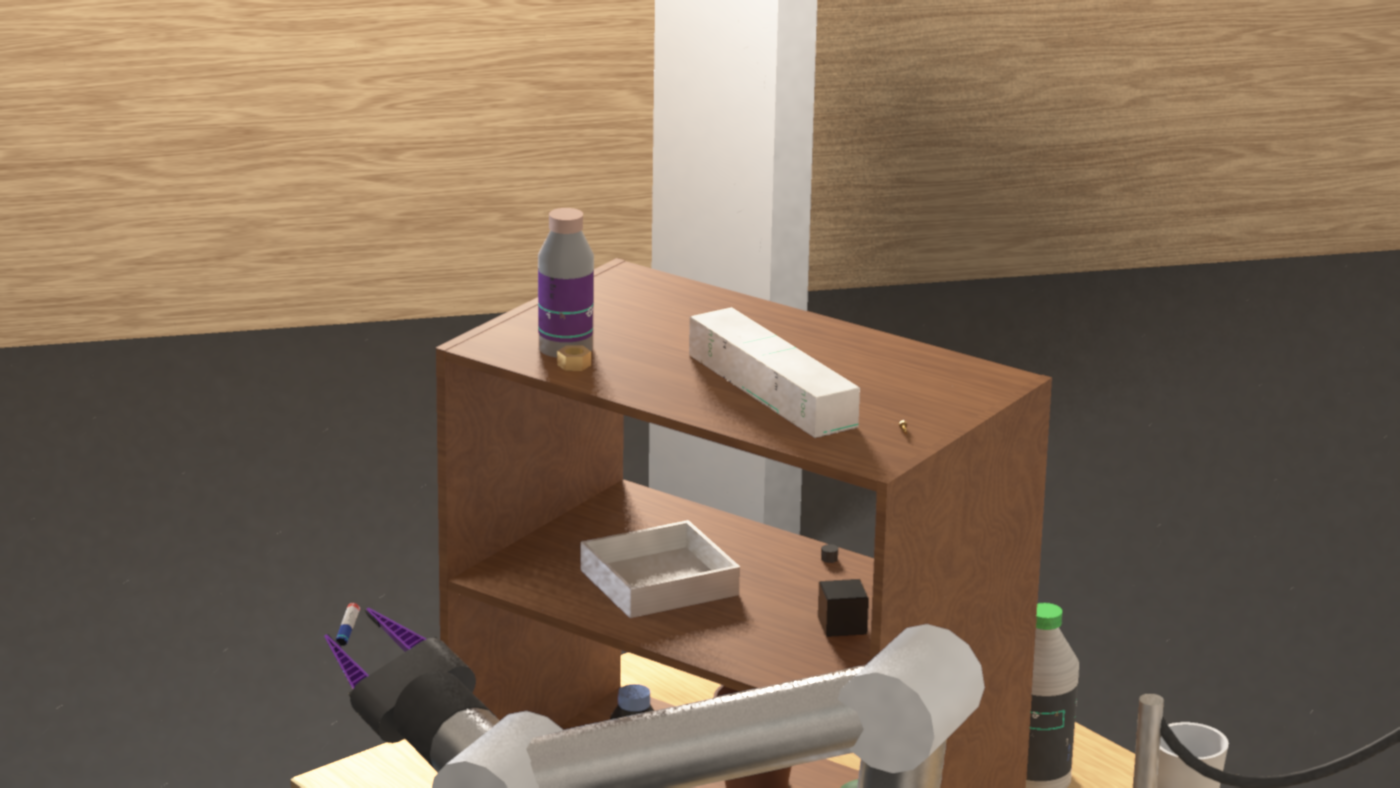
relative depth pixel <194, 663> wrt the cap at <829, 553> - 7 feet
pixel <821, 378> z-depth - 10 feet
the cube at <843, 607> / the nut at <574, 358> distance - 1 foot
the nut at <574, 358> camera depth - 10 feet
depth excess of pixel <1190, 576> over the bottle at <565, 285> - 9 feet
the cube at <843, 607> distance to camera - 10 feet
